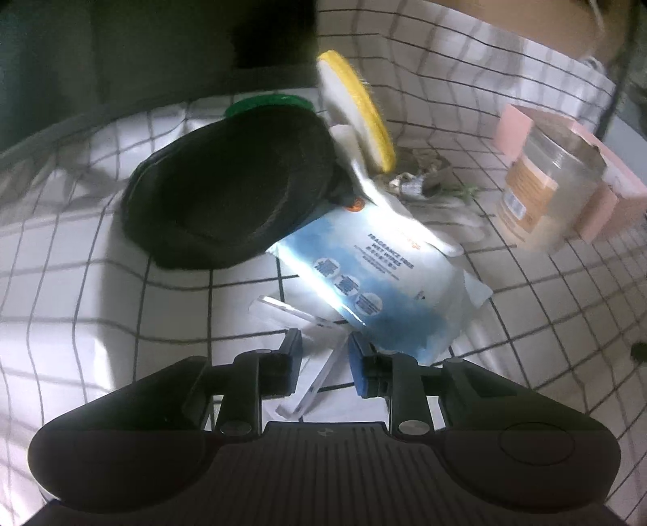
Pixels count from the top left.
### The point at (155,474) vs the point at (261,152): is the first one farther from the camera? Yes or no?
No

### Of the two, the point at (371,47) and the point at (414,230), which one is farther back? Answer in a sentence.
The point at (371,47) is the farther one.

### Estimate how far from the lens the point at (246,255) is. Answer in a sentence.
I'd say 20.0 cm.

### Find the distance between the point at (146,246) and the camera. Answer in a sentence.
I'd say 16.9 cm.

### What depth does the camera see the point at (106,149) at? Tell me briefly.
25.4 cm.

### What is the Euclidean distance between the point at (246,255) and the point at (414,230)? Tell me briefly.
approx 11.3 cm

